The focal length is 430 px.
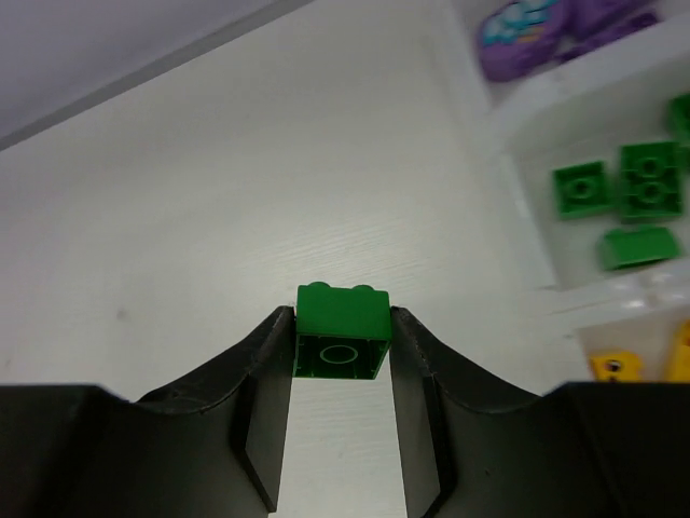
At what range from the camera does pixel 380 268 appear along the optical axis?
1.121 feet

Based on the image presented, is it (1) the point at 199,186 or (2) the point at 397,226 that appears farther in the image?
(1) the point at 199,186

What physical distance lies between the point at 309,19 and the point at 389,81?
0.368ft

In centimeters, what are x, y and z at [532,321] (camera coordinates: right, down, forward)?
(13.2, 4.4, 29.3)

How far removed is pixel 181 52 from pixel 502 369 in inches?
18.47

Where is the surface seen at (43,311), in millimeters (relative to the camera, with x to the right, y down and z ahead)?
(-349, 63, 493)

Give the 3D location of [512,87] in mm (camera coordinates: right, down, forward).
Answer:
(130, -128, 319)

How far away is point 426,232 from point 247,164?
0.613ft

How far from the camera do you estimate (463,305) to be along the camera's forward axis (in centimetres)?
31.3

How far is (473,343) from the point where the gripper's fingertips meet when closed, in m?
0.189

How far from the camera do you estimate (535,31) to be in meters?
0.286

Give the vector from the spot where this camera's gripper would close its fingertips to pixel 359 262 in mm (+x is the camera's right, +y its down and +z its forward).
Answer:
(15, -16, 200)

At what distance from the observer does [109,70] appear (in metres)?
0.506

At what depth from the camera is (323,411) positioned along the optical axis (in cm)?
34.4

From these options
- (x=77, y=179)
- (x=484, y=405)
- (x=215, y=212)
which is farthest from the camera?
(x=77, y=179)

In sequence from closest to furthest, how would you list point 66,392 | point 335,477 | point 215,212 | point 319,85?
point 66,392, point 335,477, point 319,85, point 215,212

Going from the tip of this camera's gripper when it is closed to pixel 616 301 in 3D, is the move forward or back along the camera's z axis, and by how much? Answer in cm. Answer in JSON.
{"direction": "forward", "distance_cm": 6.3}

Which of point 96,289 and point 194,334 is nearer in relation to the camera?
point 194,334

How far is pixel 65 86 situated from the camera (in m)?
0.522

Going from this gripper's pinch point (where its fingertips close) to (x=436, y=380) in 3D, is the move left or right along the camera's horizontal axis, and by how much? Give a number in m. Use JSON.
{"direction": "right", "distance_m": 0.018}

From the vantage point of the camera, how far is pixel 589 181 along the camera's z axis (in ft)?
0.875

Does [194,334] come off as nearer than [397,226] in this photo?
No

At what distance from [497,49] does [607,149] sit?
10.2 cm

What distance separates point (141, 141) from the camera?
46.8cm

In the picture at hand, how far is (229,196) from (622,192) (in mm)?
321

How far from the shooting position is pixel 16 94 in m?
0.524

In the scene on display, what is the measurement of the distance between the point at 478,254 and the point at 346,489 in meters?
0.207
